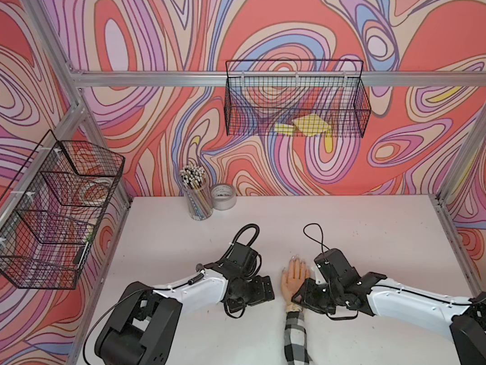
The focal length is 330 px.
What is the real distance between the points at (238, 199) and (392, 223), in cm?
55.7
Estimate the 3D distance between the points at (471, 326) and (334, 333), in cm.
47.4
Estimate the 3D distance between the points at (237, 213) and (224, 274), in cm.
55.7
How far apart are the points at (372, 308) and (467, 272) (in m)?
0.603
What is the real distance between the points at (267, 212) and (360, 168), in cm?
37.0
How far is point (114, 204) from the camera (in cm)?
119.8
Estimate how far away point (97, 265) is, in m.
1.079
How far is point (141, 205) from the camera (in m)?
1.252
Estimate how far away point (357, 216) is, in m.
1.189
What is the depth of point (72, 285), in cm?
68.6
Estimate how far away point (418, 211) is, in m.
1.205
